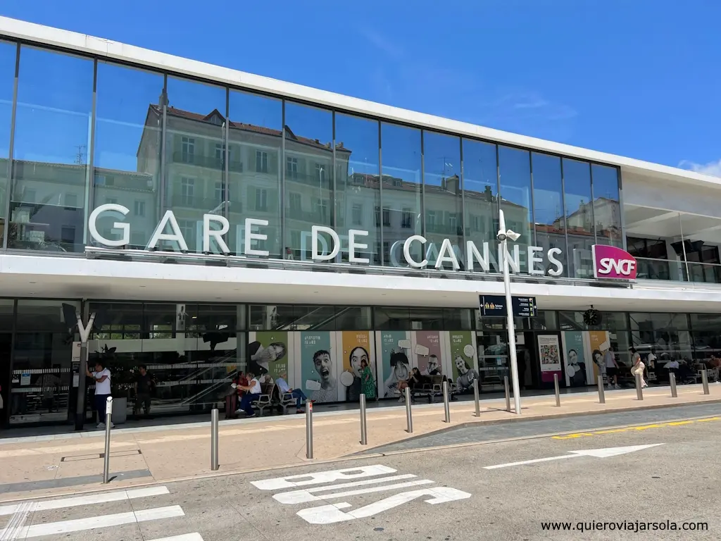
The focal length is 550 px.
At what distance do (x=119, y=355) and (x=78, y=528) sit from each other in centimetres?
1032

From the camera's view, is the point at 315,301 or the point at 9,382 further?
the point at 315,301

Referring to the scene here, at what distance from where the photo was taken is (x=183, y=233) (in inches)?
547

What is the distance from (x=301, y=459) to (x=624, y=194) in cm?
1936

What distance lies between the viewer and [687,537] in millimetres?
5012

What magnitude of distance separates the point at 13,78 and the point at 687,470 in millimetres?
15381

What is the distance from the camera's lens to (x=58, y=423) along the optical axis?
14.7 meters

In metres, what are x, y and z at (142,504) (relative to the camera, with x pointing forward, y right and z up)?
(7.00, -2.76, -2.96)

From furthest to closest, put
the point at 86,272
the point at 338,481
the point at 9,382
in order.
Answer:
the point at 9,382 > the point at 86,272 > the point at 338,481

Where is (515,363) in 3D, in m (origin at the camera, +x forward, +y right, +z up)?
(14.47, 4.04, -2.42)

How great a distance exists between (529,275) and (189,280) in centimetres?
1139

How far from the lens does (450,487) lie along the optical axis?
24.1 feet

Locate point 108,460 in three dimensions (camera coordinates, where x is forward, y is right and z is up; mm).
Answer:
(8227, -3751, -2820)

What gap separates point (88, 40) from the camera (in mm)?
13297

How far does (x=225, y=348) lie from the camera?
17.1 meters

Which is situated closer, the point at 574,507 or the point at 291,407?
the point at 574,507

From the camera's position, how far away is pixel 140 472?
895cm

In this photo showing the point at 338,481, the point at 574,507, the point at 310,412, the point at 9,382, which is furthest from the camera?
the point at 9,382

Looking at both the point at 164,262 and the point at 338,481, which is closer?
the point at 338,481

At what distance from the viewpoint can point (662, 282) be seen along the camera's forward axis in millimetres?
22688

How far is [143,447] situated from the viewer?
439 inches

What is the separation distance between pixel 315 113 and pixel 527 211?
8.40m

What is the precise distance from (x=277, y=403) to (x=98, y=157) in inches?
327
